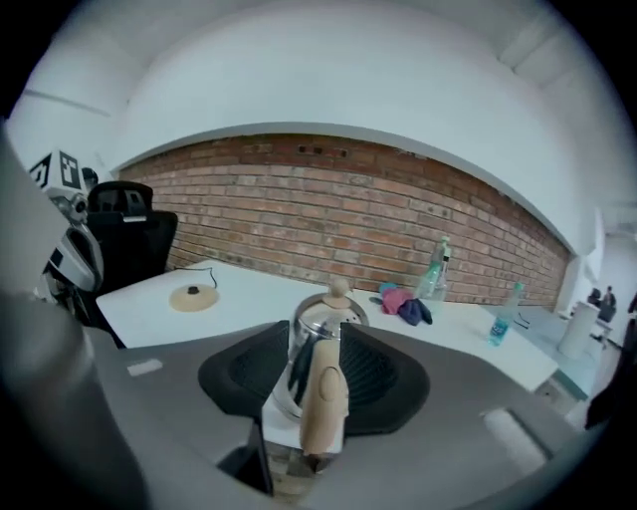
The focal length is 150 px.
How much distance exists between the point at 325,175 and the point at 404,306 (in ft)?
2.06

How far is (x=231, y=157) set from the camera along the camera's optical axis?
68.0 cm

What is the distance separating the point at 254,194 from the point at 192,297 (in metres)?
0.53

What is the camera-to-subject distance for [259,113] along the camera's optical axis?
50.0cm

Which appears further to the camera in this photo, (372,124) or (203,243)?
(203,243)

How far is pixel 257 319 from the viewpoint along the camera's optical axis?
0.40m

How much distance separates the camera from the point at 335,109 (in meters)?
0.47

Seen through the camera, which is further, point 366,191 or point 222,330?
point 366,191

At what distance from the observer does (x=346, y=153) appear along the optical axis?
615 mm

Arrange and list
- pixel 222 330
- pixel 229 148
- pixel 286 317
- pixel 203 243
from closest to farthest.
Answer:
pixel 222 330 → pixel 286 317 → pixel 229 148 → pixel 203 243

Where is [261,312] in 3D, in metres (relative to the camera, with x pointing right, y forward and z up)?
(-0.171, 0.431, -0.197)

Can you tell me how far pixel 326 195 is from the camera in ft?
2.15

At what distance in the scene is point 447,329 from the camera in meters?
0.41

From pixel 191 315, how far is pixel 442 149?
1.06 m

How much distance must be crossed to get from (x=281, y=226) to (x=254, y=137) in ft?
1.65

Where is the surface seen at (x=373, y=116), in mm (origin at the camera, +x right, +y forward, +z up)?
(226, 460, 525)

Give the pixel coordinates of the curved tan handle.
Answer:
(323, 399)

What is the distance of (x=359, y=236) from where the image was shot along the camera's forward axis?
660 millimetres
